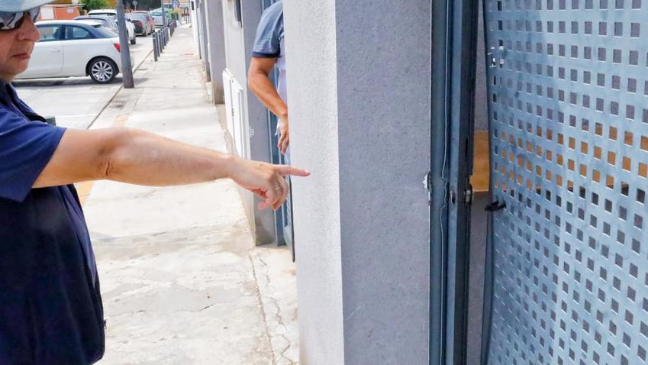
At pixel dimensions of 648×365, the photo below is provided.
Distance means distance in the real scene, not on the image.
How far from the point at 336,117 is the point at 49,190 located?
86 cm

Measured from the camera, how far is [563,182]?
1505 millimetres

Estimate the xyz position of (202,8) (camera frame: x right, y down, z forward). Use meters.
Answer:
(-3.03, -4.35, 16.52)

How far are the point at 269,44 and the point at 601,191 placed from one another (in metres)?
2.73

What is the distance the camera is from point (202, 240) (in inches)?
225

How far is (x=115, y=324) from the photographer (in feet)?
13.8

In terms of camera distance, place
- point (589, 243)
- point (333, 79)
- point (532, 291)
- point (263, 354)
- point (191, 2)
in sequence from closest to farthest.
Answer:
point (589, 243) → point (532, 291) → point (333, 79) → point (263, 354) → point (191, 2)

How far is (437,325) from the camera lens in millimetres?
2195

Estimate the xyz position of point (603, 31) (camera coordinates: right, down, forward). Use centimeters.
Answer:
(55, -30, 131)

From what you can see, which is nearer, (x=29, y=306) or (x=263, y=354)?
(x=29, y=306)

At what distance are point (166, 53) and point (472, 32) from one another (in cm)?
2934

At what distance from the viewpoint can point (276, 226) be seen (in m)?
5.35

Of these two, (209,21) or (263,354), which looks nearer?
(263,354)

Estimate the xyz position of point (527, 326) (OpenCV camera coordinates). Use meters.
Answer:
(0.54, 0.38, 1.75)

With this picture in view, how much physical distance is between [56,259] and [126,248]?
151 inches

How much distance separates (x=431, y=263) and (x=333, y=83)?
0.67 metres

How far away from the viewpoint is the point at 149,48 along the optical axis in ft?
107

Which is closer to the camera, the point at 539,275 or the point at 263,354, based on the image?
the point at 539,275

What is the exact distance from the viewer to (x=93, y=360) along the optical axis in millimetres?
2064

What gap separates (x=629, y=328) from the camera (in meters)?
1.31

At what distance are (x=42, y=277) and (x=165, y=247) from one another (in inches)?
148

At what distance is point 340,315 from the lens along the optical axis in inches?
86.8

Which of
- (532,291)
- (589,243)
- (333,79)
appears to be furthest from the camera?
(333,79)
